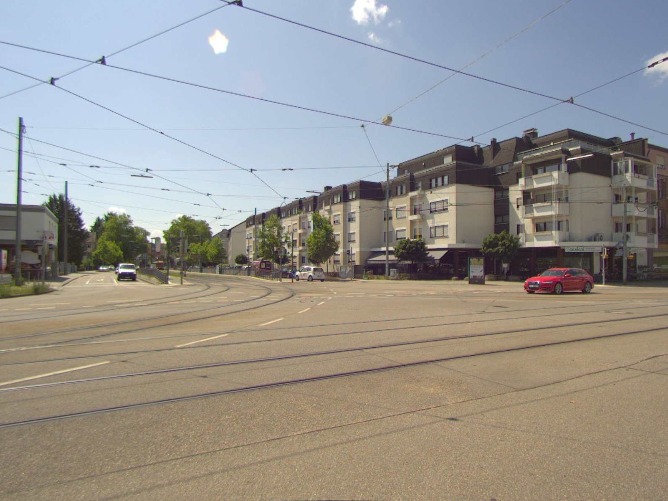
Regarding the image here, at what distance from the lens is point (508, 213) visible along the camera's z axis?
45.6m

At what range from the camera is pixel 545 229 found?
3976 centimetres

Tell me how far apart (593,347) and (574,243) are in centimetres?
3591

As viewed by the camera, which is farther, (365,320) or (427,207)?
(427,207)

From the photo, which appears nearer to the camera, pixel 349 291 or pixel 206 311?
pixel 206 311

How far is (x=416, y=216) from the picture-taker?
49.1 metres

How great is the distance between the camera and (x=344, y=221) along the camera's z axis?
58.1 meters

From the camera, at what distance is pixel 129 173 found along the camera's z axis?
3276cm

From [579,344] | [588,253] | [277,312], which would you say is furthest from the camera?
[588,253]

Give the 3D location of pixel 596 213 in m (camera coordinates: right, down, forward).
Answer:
(25.92, -3.54, 40.61)

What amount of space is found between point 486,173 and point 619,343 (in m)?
42.7

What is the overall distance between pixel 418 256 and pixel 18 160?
35552 millimetres

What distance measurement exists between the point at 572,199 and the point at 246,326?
39.1 metres

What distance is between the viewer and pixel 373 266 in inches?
2173

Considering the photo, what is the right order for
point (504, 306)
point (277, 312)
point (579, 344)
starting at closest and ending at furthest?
point (579, 344) < point (277, 312) < point (504, 306)

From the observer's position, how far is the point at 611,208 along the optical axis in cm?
4120

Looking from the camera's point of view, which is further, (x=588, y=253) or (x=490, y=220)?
(x=490, y=220)

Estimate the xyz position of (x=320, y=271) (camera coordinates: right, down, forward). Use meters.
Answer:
(-1.41, 2.03, 41.15)

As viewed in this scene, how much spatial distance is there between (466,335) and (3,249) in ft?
135

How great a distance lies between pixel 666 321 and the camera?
11091mm

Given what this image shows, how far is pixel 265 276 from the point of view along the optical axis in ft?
146

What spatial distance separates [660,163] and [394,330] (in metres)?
53.7

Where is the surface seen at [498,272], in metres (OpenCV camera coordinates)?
(16.50, 2.07, 41.24)
